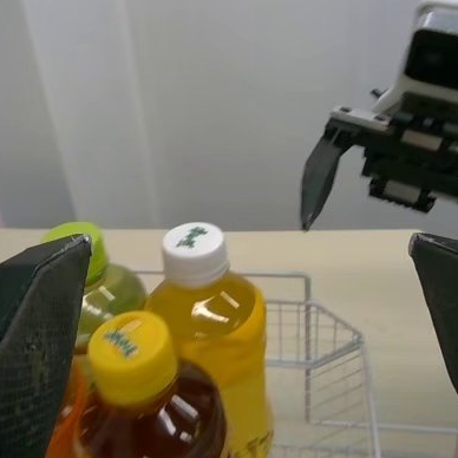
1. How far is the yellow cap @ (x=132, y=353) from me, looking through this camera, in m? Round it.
roughly 0.16 metres
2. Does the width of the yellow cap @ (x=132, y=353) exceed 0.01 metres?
yep
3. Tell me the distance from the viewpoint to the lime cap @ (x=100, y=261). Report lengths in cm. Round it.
roughly 23 centimetres
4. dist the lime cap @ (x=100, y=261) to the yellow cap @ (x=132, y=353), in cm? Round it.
roughly 8 centimetres
